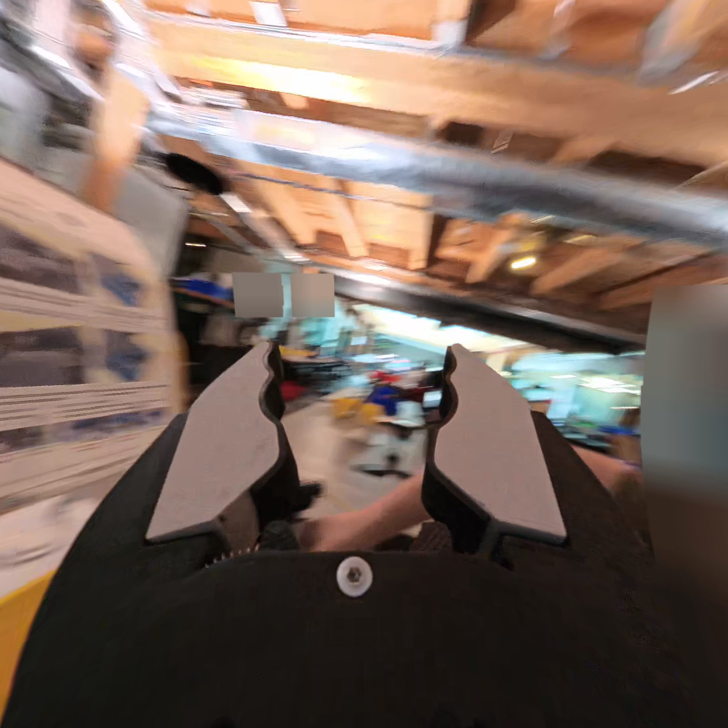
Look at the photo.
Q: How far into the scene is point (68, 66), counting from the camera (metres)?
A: 2.188 m.
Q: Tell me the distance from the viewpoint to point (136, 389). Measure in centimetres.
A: 48.9 cm.
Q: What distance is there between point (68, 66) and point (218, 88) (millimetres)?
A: 1014 mm.
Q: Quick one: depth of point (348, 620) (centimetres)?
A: 4.5 cm.
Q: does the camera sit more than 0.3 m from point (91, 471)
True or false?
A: True.
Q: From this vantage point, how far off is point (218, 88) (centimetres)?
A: 267.6 cm.
